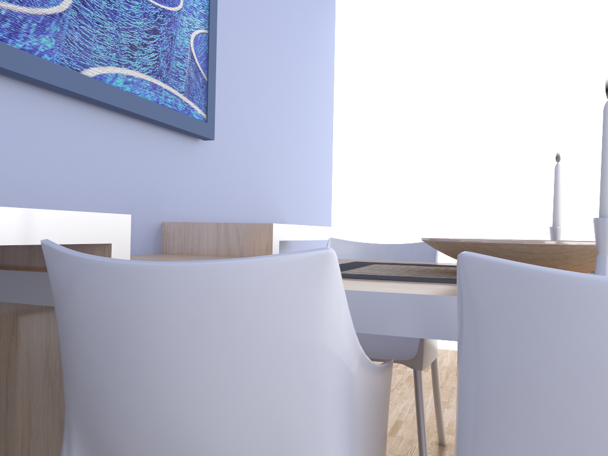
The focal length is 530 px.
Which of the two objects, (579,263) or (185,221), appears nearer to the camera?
(579,263)

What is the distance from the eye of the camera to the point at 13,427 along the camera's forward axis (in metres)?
1.16

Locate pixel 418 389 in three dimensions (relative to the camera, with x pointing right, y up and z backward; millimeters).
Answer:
(363, -509, -1661)

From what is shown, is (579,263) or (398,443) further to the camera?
(398,443)

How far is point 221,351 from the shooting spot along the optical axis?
61 cm

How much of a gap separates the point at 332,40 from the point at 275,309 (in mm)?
3730

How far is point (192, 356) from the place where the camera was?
620 mm

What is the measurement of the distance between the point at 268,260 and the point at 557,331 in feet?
0.99

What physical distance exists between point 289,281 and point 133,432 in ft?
0.96

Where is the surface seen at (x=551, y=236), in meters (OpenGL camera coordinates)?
(0.73, -0.02, -1.54)

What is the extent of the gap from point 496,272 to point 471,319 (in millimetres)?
62

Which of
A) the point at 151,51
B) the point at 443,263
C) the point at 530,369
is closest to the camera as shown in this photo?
the point at 530,369

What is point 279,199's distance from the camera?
308 centimetres

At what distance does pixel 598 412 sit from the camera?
0.48 m

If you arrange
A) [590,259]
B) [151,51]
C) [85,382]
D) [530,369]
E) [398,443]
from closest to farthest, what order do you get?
[530,369] → [85,382] → [590,259] → [151,51] → [398,443]

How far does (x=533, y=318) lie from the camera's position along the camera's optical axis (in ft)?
1.66

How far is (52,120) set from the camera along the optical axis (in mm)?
1509

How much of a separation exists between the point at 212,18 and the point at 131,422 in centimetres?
190

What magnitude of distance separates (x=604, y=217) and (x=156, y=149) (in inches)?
61.4

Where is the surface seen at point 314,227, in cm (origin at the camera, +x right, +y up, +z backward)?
(4, 0, -227)

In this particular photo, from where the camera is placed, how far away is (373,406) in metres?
0.78

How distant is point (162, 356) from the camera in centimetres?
63

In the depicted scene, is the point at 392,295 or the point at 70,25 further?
the point at 70,25
